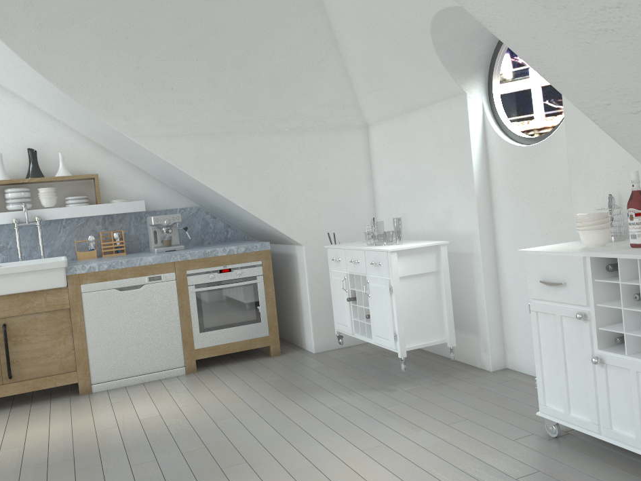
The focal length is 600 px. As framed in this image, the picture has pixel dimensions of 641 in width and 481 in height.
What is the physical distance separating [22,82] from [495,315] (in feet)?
12.7

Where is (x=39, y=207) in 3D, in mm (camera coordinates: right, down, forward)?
(-2450, -289, 5194)

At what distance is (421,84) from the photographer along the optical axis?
4.19m

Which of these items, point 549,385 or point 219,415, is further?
point 219,415

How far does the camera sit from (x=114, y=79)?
4133 millimetres

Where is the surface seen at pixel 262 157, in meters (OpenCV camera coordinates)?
(-0.47, -0.68, 4.86)

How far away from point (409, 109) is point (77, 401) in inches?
128

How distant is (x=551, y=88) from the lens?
3739 cm

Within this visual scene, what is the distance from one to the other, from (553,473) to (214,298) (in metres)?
2.98

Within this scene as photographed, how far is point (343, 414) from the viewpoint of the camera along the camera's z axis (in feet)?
11.6

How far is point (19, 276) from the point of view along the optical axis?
4.28m

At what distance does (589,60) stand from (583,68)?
37 mm

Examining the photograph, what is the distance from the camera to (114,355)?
457cm

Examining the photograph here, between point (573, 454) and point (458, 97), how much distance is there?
7.68ft

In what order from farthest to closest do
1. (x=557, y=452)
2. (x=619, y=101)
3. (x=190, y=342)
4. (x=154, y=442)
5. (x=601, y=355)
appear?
(x=190, y=342)
(x=154, y=442)
(x=557, y=452)
(x=601, y=355)
(x=619, y=101)

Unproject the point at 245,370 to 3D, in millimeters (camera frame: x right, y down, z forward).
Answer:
(-591, 1015, 4744)

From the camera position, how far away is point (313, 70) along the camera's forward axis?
14.8 ft

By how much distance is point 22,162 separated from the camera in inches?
202

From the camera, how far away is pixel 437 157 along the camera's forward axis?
14.3 feet

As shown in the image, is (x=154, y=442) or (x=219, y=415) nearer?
(x=154, y=442)

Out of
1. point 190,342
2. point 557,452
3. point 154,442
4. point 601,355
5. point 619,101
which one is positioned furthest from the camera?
point 190,342

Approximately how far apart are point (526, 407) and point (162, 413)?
7.29 ft
